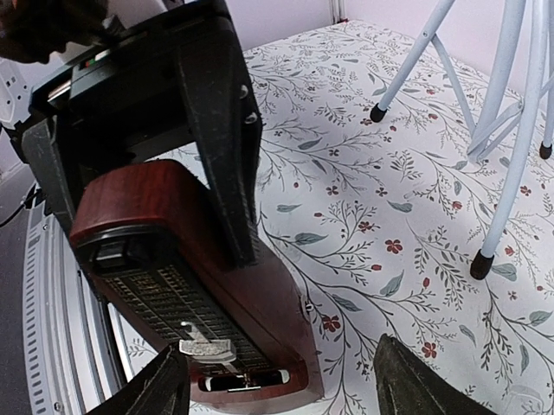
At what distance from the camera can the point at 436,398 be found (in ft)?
0.177

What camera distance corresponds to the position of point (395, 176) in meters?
0.321

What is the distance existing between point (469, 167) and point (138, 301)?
36.9 cm

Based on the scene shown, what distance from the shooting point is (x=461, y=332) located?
0.665 feet

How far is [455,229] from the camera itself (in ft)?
0.869

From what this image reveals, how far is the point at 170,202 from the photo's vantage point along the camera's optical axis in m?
0.075

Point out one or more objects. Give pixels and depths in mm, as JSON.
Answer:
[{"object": "tripod feet", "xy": [479, 264], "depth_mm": 218}]

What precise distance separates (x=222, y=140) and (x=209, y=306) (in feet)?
0.184

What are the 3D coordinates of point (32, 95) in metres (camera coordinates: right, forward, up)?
(-0.111, 0.095, 0.050)

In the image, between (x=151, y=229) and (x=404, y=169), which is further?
(x=404, y=169)

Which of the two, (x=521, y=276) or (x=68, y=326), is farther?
(x=68, y=326)

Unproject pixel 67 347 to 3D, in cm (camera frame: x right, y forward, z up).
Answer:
(-23.1, 24.2, -15.6)

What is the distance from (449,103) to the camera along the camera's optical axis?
0.395 metres

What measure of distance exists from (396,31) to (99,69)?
2.418 feet

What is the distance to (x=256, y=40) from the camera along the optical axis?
2.268 ft

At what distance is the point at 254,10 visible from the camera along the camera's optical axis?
63.0 centimetres

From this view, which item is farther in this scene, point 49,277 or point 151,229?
point 49,277

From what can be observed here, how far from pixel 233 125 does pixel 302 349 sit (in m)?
0.138
